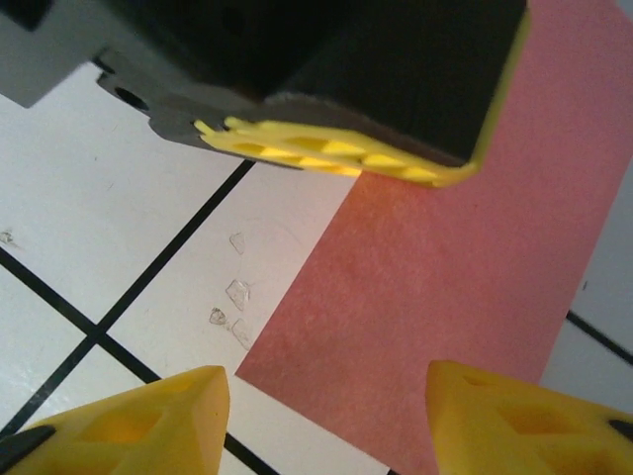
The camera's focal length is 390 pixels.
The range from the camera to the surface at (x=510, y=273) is 14 centimeters.
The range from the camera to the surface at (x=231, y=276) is 13 centimeters.
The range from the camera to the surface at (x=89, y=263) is 13 centimeters.
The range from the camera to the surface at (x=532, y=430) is 7 centimeters.
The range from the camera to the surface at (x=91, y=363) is 12 centimeters.
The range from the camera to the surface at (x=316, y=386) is 12 centimeters.
